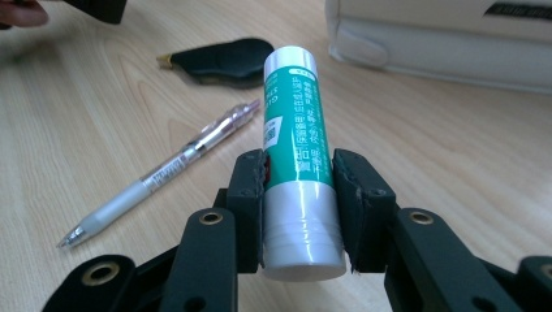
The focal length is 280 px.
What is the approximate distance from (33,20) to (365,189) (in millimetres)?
307

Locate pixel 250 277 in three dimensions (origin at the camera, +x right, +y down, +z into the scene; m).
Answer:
(-0.012, 0.061, 0.142)

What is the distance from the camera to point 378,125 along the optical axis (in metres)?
0.194

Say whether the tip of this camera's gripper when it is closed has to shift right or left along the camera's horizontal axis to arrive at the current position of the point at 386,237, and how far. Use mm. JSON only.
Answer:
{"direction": "right", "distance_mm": 18}

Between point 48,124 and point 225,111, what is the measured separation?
0.138m

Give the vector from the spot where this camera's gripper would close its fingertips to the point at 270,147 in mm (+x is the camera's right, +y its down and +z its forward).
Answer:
(-10, -9, -26)

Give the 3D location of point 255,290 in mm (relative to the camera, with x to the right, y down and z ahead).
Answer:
(-10, 66, 138)

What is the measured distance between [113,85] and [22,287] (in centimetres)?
15.8

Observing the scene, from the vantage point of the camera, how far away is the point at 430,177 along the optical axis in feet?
0.551

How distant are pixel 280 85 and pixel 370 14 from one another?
0.117 m

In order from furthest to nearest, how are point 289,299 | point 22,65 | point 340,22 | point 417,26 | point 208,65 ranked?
point 22,65 > point 208,65 > point 340,22 > point 417,26 > point 289,299

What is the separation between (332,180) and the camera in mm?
81

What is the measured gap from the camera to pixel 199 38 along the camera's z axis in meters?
0.270

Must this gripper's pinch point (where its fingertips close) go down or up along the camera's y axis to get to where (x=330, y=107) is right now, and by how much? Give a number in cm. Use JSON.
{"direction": "up", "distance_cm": 4.2}

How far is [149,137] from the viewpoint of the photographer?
0.201m

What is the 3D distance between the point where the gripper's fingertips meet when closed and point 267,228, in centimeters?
4.3

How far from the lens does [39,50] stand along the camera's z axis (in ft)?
0.913

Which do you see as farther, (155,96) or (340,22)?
(155,96)

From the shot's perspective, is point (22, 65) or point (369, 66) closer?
point (369, 66)

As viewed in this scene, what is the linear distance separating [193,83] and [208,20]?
98mm

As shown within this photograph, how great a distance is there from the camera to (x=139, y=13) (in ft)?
1.005

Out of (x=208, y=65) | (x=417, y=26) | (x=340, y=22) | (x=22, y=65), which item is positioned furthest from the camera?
(x=22, y=65)

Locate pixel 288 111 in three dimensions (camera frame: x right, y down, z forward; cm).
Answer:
(0.4, -1.4, 9.1)

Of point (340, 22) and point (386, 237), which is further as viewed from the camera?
point (340, 22)

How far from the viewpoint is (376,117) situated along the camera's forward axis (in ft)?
0.650

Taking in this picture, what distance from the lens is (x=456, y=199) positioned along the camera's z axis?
0.522ft

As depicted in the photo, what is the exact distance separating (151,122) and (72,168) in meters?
0.059
